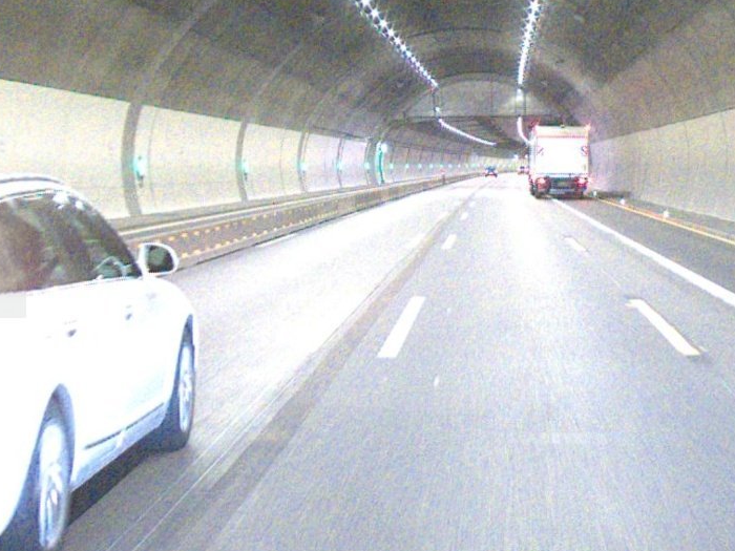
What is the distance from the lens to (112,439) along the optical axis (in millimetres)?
7599

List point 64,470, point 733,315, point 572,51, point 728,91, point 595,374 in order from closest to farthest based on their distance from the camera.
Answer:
point 64,470 < point 595,374 < point 733,315 < point 728,91 < point 572,51

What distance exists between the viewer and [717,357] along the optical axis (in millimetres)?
14060

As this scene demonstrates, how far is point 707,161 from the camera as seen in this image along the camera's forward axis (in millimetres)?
53707

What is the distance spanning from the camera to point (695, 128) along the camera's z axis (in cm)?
5624

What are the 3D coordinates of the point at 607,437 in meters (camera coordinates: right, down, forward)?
(1.40, 0.90, 9.91)

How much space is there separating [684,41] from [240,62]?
1679cm

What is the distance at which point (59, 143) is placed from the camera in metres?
39.5

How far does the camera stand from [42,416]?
20.8ft

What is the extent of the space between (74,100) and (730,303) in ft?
77.4

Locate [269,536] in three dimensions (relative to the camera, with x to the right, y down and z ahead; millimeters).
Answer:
(-399, 1032, 7199)

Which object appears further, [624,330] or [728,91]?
[728,91]

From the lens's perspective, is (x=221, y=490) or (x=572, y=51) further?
(x=572, y=51)

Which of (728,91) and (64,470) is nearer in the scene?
(64,470)

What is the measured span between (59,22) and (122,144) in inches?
419

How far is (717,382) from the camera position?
12.4m

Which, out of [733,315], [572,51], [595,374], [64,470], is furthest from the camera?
[572,51]

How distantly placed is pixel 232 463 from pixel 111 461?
3.94 ft

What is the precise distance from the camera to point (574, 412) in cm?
1081

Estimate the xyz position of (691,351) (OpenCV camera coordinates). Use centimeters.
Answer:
(281, 63, 1456)

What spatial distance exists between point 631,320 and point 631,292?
4090 mm

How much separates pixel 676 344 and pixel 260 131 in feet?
188

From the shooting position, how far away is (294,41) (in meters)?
64.0
